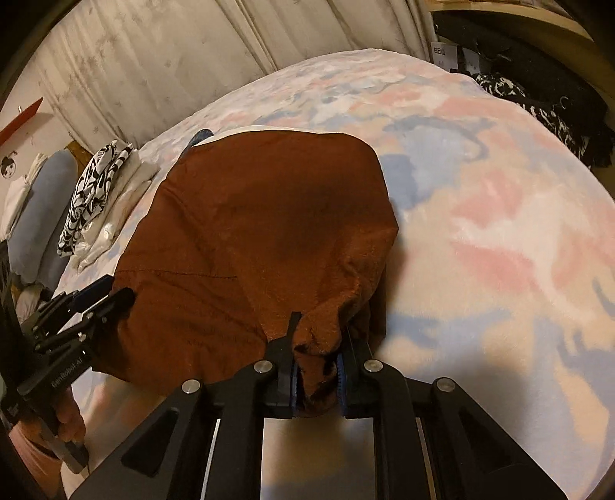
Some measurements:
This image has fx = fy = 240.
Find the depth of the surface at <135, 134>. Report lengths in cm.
115.3 centimeters
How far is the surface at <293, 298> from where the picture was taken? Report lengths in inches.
5.5 inches
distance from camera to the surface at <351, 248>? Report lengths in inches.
5.2 inches
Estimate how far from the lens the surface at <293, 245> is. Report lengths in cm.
15.7 centimeters
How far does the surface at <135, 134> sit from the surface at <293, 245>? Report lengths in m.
1.825 meters
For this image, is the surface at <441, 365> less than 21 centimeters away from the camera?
Yes
